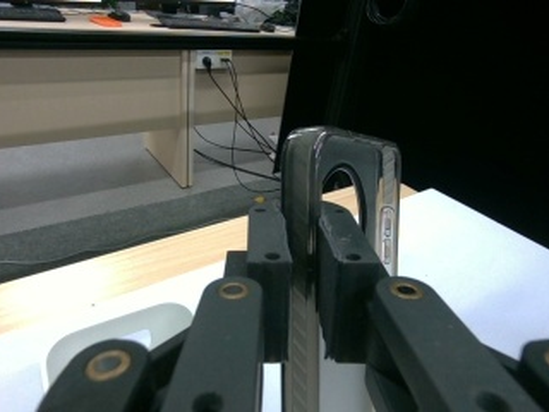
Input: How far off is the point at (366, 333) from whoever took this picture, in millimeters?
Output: Its depth is about 80 mm.
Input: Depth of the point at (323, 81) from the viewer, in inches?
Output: It's about 58.7 in away.
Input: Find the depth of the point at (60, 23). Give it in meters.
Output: Around 1.255 m.
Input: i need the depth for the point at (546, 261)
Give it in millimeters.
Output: 535 mm, roughly.
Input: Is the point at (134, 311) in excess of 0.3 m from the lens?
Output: no
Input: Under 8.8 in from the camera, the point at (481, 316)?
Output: no
